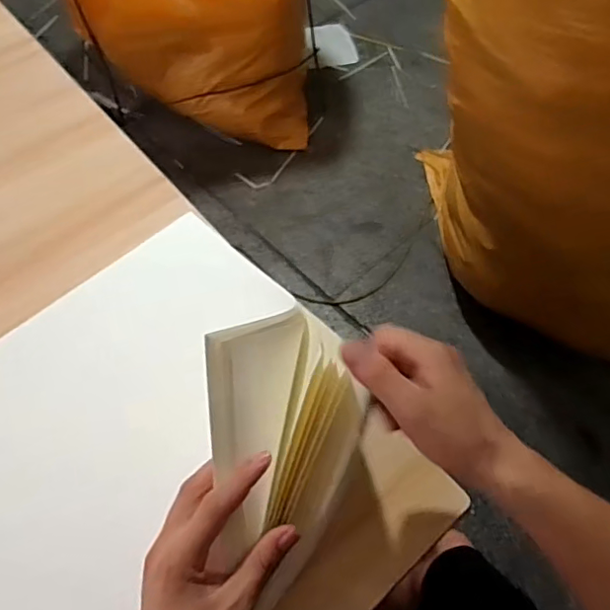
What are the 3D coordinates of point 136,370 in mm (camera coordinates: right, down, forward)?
(-188, 67, 653)

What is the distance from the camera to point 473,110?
3.680 feet

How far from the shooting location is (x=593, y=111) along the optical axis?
0.956 metres

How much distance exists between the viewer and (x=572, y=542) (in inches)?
14.41

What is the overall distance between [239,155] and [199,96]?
263 millimetres

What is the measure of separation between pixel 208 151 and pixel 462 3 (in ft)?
3.994

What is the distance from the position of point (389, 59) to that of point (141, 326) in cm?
176.1

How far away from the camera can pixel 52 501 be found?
61.6 centimetres

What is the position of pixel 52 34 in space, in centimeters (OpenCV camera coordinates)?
(-107.1, -117.5, 231.0)

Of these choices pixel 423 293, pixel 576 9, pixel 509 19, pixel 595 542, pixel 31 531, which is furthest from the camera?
pixel 423 293

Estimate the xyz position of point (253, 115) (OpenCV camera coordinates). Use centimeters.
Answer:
(-16.1, -61.7, 172.4)

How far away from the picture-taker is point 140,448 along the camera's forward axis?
0.655m

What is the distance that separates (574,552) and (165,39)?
5.773 feet

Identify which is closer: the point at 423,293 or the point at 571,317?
the point at 571,317

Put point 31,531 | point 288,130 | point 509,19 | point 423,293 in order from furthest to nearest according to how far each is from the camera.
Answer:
point 288,130, point 423,293, point 509,19, point 31,531

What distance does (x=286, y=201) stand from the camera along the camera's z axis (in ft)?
5.577

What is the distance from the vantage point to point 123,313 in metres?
0.642

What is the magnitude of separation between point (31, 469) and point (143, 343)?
0.535 ft

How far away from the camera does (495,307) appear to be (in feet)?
4.537

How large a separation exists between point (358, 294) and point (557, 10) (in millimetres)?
865

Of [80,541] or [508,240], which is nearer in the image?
[80,541]

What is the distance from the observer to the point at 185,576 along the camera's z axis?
0.387 meters

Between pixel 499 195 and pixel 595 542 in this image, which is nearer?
pixel 595 542
